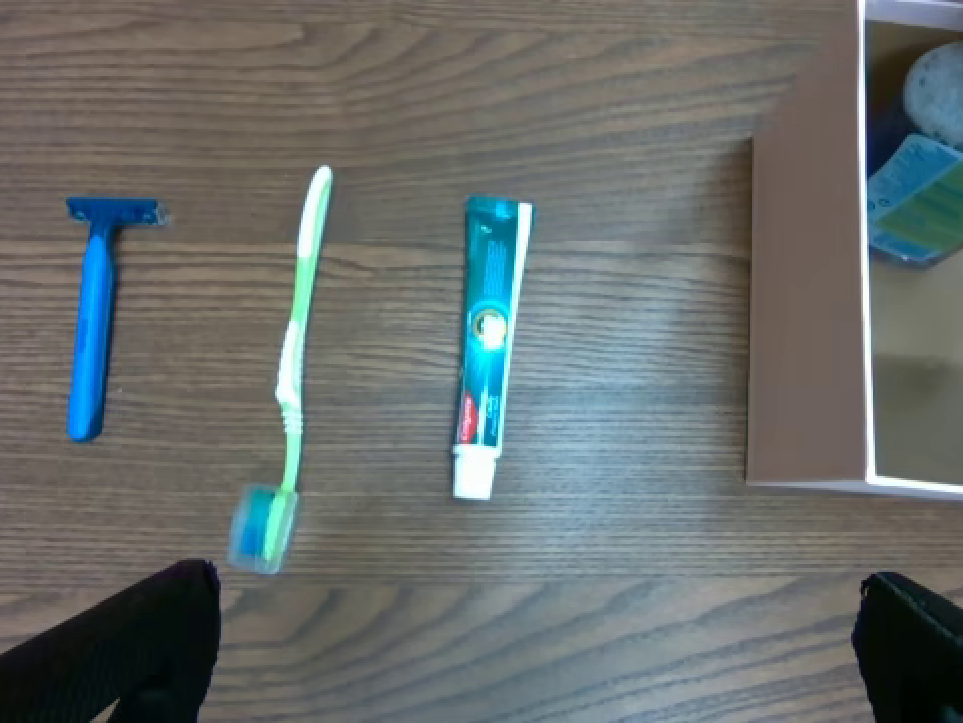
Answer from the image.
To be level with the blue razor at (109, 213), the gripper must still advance 22.9cm.
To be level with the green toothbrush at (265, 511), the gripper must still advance 15.1cm.
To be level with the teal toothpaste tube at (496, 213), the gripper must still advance 24.8cm.
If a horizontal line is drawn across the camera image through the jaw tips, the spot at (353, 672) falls below it.
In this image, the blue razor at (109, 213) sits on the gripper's left.
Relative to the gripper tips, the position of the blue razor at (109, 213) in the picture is higher.
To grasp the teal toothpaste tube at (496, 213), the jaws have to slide left.
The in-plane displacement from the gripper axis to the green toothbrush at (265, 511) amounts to 11.8cm left and 10.7cm down.
